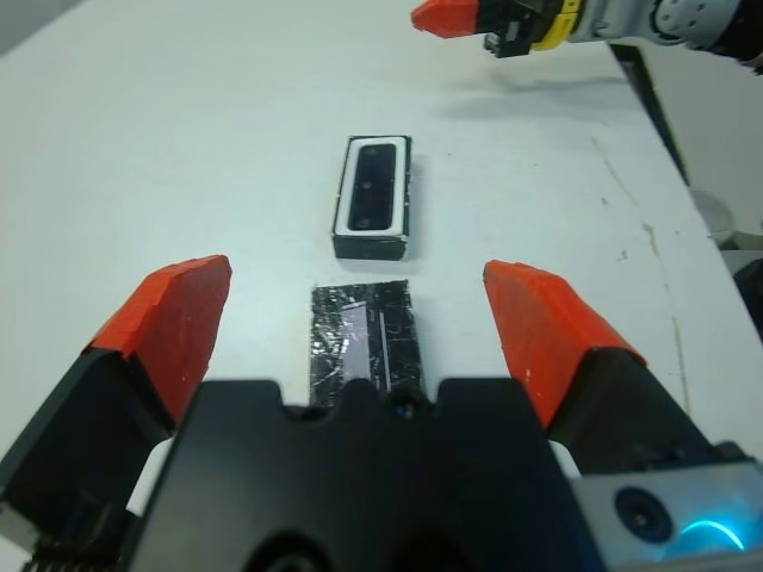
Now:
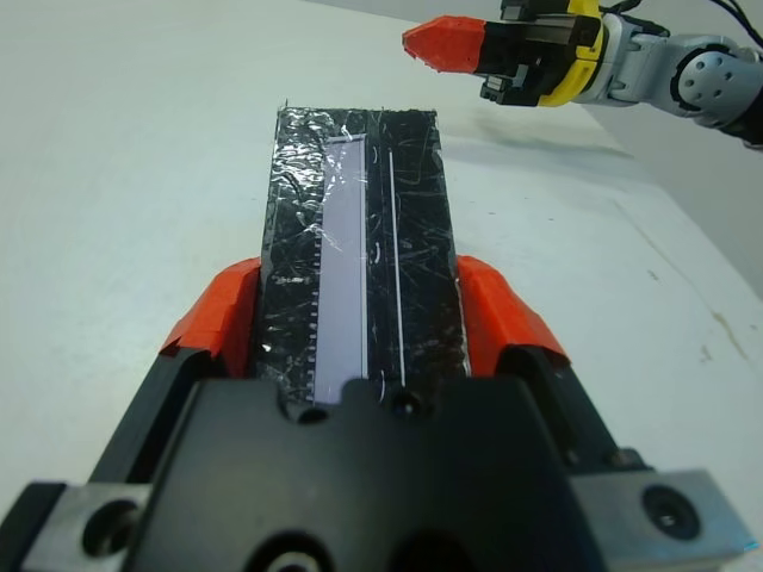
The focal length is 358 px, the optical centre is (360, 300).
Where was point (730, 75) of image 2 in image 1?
[702, 6]
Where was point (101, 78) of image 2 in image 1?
[188, 89]
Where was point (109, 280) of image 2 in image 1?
[248, 246]
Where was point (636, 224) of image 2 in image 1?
[606, 156]
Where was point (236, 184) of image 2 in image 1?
[302, 169]
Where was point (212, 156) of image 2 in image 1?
[282, 149]
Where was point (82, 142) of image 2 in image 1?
[199, 152]
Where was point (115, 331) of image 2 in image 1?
[260, 273]
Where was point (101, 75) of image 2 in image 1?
[187, 87]
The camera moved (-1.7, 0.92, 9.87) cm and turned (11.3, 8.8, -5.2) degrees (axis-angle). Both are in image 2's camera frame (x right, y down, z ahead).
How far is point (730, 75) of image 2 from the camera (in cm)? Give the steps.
Match in image 1: (702, 6)
Lens distortion: too large to triangulate
Estimated depth ≈ 22.7 cm
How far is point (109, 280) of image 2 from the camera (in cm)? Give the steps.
Match in image 1: (248, 246)
Lens distortion: small
With the camera's turn undone = (248, 246) rotated by (-11.3, -8.8, 5.2) degrees = (189, 303)
Shift in x = 189 − 109 = 80 px
Pixels from centre = 189 − 360 = -171 px
Depth = (focal length × move right − pixels from centre × move ahead) ÷ shift = (358 × (-1.7) − (-171) × 9.87) ÷ 80 = (-608.6 − (-1687.77)) ÷ 80 = 1079.17 ÷ 80 = 13.5 cm
